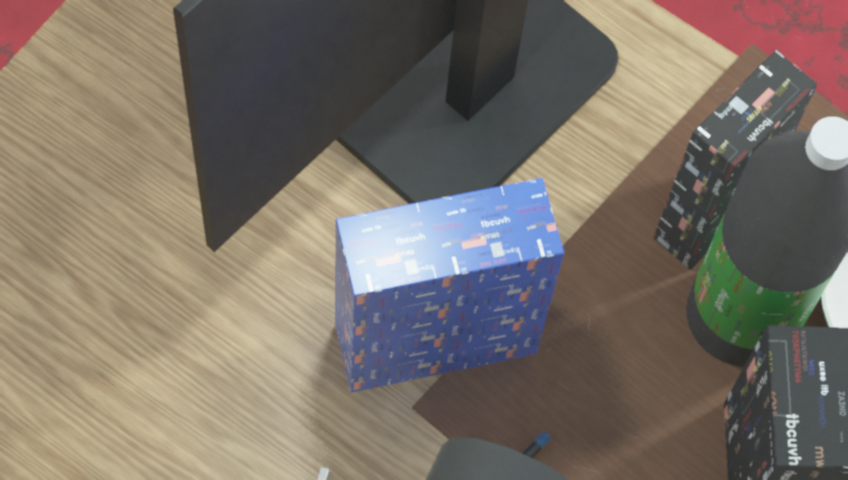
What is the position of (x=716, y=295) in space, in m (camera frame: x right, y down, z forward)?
(0.213, 0.040, 1.481)

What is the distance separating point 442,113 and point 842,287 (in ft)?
1.121

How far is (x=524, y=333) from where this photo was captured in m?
1.504

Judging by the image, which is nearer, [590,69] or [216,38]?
[216,38]

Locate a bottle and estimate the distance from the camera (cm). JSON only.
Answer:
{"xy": [774, 242], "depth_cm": 135.2}

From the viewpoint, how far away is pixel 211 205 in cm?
137.6

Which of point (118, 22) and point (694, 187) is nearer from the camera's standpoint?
point (694, 187)

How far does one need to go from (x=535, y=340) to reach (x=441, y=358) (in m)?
0.073

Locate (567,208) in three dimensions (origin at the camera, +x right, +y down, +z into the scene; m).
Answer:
(0.113, -0.025, 1.607)

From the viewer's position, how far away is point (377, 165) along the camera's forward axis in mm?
1604

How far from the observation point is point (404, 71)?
1501 mm

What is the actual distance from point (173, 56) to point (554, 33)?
0.309 m

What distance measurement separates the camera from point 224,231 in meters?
1.432

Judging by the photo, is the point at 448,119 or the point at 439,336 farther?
the point at 448,119

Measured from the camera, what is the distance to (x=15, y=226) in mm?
1581

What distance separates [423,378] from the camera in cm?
154.7

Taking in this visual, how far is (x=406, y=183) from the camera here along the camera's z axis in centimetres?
159.9

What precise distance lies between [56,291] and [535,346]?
1.211ft
